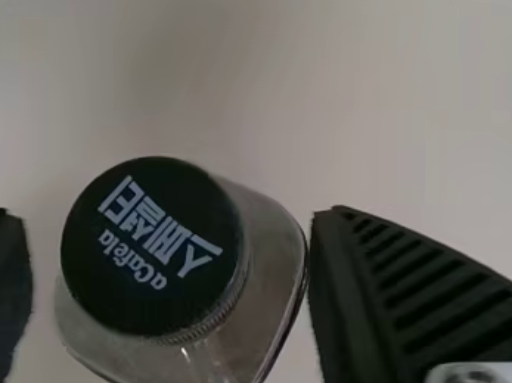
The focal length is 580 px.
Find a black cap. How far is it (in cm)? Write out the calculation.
Location: (154, 236)
Edge pixels: (134, 333), (169, 158)
Span in pixels = √((169 − 134)² + (333 − 158)²) = 178 px
Physical span ≈ 3.7 cm
Distance from the camera = focal length × physical span ÷ span in pixels = 580 × 3.7 ÷ 178 = 12.1 cm
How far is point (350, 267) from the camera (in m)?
0.104
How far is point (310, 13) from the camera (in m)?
0.316
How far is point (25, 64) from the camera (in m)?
0.317
